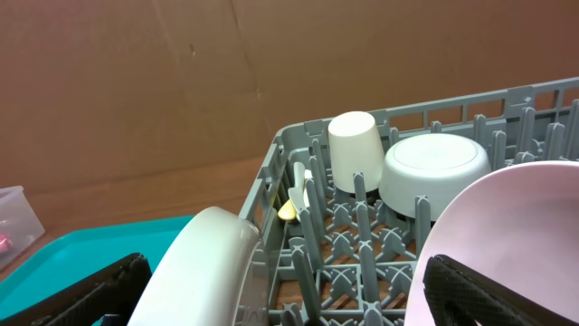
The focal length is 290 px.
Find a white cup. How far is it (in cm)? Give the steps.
Position in the image: (356, 149)
Endpoints: (330, 155), (383, 148)
Size in the image = √((383 − 330)² + (155 − 148)²) = 53 px
Actual size ≈ 6.4 cm
Depth = focal length × actual size ÷ size in the image = 290 × 6.4 ÷ 53 = 35.0 cm
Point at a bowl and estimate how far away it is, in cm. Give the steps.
Position in the image: (435, 162)
Endpoints: (389, 205), (464, 138)
Size in the image = √((464 − 389)² + (205 − 138)²) = 101 px
Actual size ≈ 10.8 cm
Depth = focal length × actual size ÷ size in the image = 290 × 10.8 ÷ 101 = 31.0 cm
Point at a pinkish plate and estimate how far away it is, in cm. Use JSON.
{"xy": [505, 230], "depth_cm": 14.3}
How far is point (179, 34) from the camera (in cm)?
56.1
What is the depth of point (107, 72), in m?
0.61
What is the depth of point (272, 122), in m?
0.62
